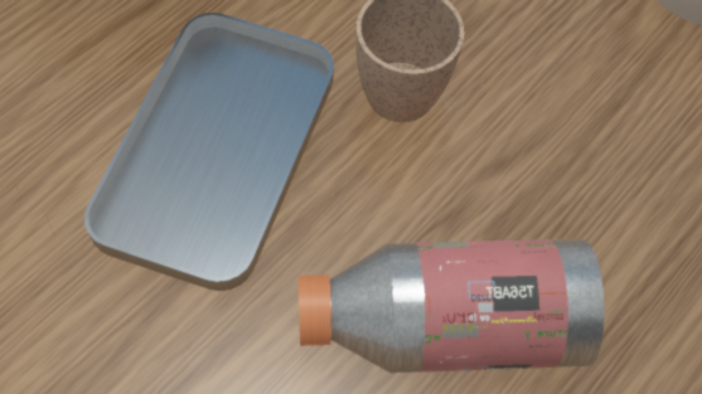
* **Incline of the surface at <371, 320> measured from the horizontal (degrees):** 44 degrees
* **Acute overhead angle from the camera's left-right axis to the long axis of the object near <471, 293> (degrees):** 2 degrees
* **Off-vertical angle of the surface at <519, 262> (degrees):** 72 degrees
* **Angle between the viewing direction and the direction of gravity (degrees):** 28 degrees
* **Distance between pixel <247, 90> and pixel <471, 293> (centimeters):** 17.3 cm
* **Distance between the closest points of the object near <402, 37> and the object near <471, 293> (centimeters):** 7.7 cm
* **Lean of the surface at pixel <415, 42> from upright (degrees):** 11 degrees
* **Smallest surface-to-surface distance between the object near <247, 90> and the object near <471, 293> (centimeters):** 2.9 cm
